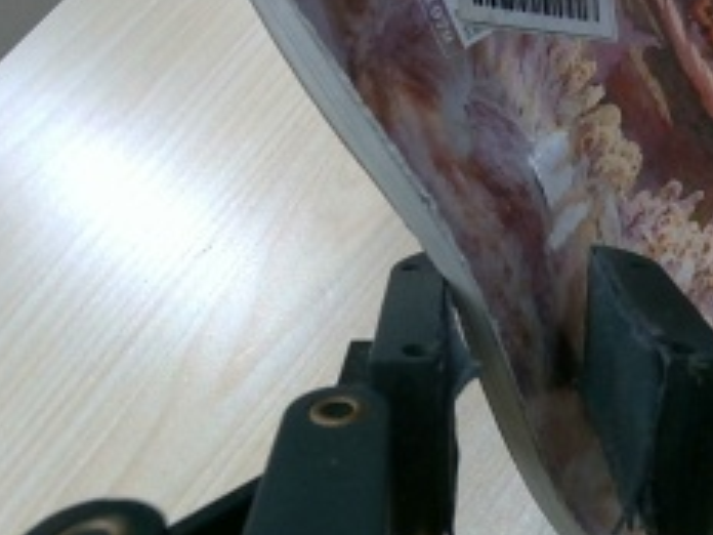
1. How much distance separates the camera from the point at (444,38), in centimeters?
9.6 cm
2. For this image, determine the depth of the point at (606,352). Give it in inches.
3.5 in
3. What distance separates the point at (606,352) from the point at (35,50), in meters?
0.443 m
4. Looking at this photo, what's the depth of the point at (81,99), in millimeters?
367 mm
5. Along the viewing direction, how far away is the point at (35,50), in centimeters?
44.0 cm
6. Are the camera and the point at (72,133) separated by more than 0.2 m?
yes
